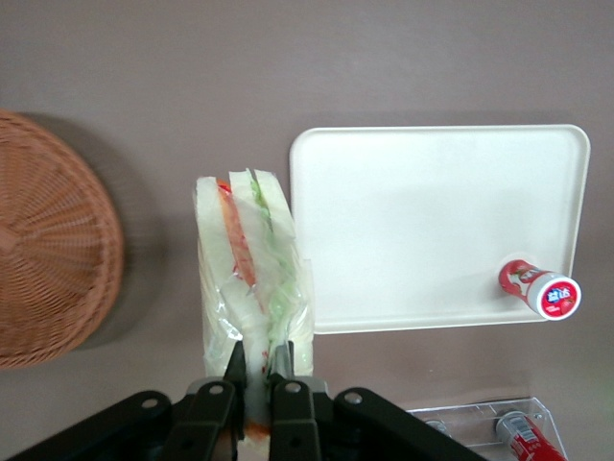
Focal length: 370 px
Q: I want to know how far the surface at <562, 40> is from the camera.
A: 44.6 centimetres
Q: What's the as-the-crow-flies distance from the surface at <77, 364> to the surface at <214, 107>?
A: 38.4 centimetres
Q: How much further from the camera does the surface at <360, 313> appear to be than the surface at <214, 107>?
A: 6.9 centimetres
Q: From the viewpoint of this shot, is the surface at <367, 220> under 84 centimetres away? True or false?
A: true
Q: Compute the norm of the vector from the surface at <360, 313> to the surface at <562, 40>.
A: 41.8 centimetres
